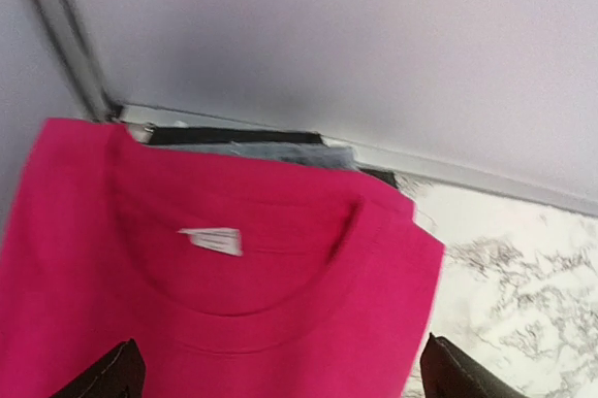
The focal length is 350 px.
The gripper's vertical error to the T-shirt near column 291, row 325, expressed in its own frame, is 7.1 cm down.
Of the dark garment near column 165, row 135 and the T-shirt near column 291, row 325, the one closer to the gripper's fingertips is the T-shirt.
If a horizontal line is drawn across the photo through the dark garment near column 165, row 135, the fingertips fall below it.
